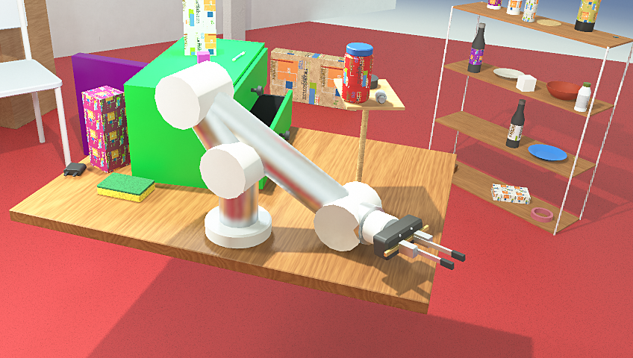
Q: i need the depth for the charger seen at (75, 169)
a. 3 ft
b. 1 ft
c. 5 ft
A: c.
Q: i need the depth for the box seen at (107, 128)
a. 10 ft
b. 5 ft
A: b.
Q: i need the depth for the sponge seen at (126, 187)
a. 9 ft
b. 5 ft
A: b.
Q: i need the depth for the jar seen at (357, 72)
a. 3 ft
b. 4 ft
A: b.
